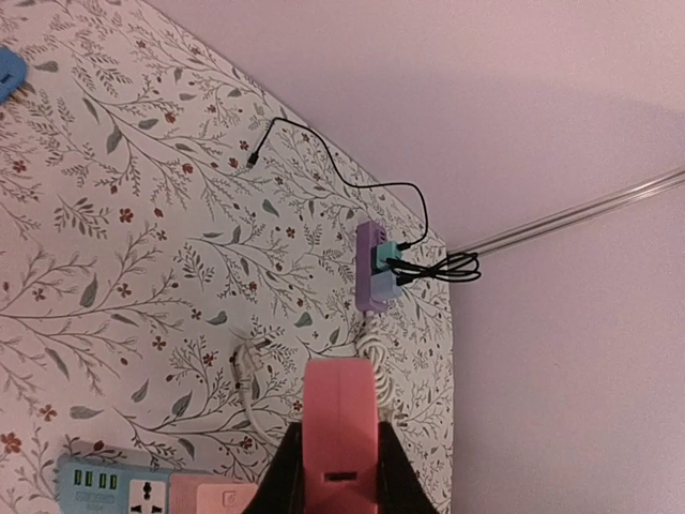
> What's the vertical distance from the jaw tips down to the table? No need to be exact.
28 centimeters
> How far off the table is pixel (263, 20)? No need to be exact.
10 centimeters
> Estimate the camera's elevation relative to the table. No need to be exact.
36 centimeters
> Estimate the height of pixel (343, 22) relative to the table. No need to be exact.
18 centimeters
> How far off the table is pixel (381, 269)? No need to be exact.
5 centimeters
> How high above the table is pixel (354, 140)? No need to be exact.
4 centimeters
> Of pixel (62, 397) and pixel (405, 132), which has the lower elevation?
Pixel (62, 397)
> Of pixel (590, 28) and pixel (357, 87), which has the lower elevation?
Pixel (357, 87)
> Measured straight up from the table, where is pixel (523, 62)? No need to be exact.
37 centimeters
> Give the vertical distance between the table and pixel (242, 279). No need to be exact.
0 centimeters
